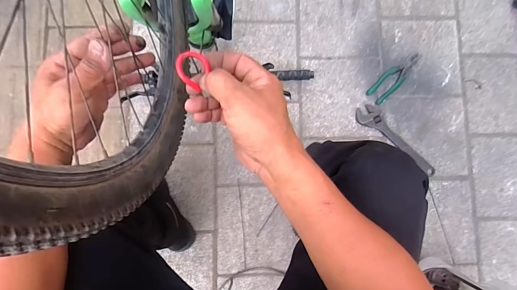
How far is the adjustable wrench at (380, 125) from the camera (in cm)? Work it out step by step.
Edge pixels: (355, 111), (435, 170)
Actual span across the view ≈ 29.7 cm
Span in the image = √((435 - 355)² + (170 - 111)²) = 99 px
Focal length ≈ 310 px
Depth = focal length × actual span / span in the image = 310 × 29.7 / 99 = 93.0 cm
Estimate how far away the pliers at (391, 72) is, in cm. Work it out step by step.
Edge pixels: (419, 56), (375, 101)
Actual span across the view ≈ 19.1 cm
Span in the image = √((419 - 375)² + (101 - 56)²) = 63 px
Depth = focal length × actual span / span in the image = 310 × 19.1 / 63 = 94.0 cm
